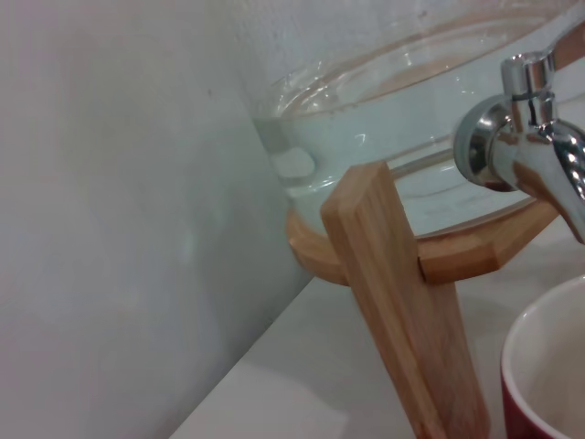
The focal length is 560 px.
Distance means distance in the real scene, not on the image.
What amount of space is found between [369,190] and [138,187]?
18.5cm

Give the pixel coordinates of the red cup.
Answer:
(538, 375)

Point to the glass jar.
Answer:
(402, 110)

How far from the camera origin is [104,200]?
1.025 ft

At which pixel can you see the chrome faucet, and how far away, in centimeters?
(531,155), 17.0 centimeters

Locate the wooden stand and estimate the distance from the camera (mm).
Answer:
(402, 301), 195 mm

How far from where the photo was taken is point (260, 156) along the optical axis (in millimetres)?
404

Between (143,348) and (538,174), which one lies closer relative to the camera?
(538,174)

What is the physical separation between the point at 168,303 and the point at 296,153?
0.160 m

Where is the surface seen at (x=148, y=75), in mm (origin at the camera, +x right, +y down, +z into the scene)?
(-82, -87, 333)

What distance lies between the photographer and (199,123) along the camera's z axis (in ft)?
1.187

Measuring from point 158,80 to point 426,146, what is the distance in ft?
0.636

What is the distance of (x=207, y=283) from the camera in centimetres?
36.9

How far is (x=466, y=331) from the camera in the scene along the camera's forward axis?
316 mm

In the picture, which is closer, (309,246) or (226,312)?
(309,246)

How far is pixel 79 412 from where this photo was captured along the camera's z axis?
30.4cm

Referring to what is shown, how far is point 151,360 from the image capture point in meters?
0.337

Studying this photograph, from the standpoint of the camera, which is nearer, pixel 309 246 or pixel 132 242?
pixel 309 246

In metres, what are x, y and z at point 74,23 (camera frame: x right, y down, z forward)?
(-0.112, -0.105, 0.298)

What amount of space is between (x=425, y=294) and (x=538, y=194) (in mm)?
58

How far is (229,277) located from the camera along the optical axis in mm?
383
